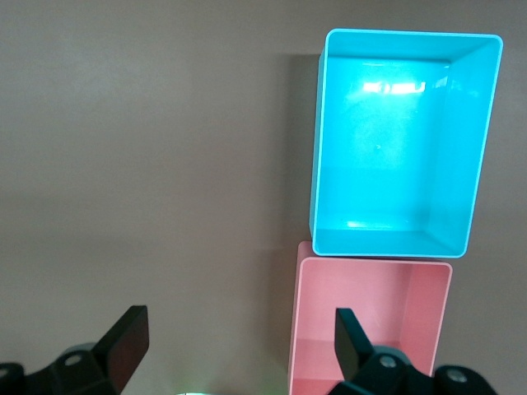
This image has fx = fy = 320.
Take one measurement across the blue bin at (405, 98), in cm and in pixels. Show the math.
Actual size ≈ 32.1 cm
Edges: (398, 255), (411, 32)
Size in the image = √((411 - 398)² + (255 - 32)²) = 223 px
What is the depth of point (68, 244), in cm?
57.6
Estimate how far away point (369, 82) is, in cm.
52.5
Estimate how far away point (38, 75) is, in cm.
51.2
